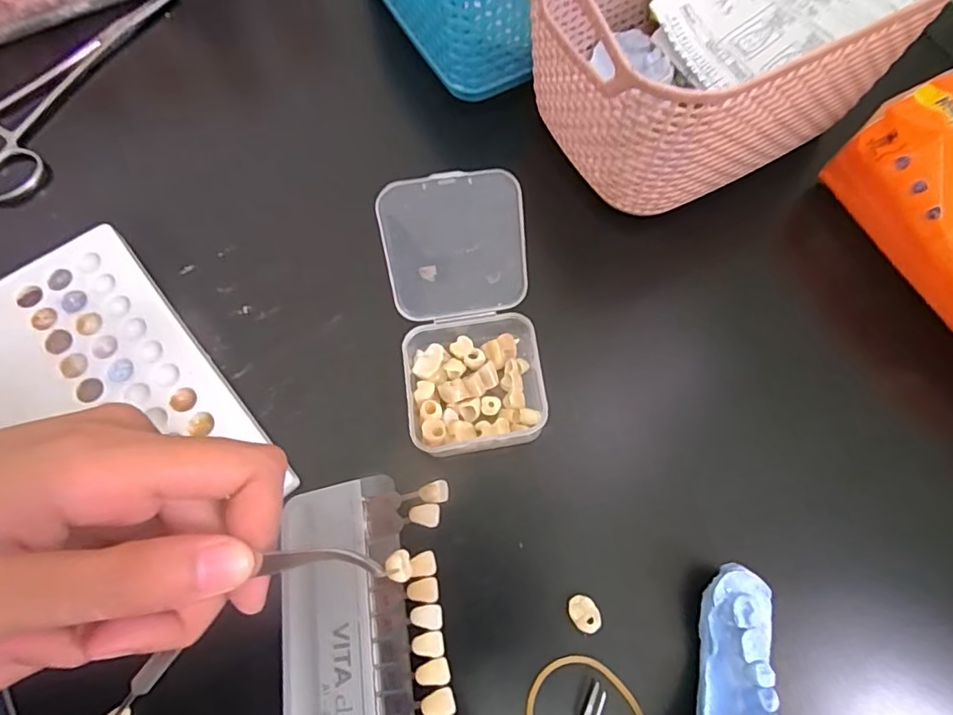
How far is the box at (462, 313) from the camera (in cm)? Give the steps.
Edge pixels: (443, 172), (486, 451)
True size ≈ 11.1 cm
Apparent size = sqrt((486 - 443)^2 + (451 - 172)^2) = 282 px
Focal length ≈ 540 px
Depth = focal length * true size / apparent size = 540 * 11.1 / 282 = 21.3 cm
